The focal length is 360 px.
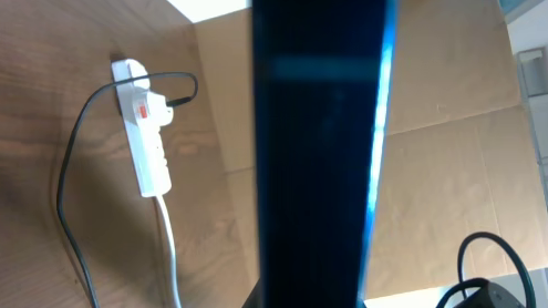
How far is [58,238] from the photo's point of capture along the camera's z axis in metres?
0.387

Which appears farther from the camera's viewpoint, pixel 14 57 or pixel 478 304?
pixel 14 57

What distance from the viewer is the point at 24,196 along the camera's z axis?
14.16 inches

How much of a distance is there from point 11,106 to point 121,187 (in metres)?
0.179

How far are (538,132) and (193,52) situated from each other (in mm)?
3354

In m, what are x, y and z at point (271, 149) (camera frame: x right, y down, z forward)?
(0.000, -0.001, 0.048)

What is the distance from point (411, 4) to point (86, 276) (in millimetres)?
885

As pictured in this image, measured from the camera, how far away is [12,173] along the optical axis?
352 mm

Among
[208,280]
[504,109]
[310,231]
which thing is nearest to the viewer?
[310,231]

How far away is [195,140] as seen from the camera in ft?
2.770

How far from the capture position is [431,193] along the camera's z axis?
897 mm

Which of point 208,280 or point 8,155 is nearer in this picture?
point 8,155

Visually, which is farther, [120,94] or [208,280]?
[208,280]

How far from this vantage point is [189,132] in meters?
0.823

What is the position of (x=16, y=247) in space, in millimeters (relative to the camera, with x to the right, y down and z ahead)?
(-228, 83, 339)

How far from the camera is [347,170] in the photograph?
0.048m

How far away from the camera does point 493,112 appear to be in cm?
85.5

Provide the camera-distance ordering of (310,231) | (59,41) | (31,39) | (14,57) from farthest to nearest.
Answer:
(59,41), (31,39), (14,57), (310,231)

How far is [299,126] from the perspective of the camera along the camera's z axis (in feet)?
0.154

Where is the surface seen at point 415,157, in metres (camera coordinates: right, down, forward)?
(0.366, 0.010, 0.899)

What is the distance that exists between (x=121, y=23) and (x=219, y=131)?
0.439 m

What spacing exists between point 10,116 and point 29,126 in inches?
0.85

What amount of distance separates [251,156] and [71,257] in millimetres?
644
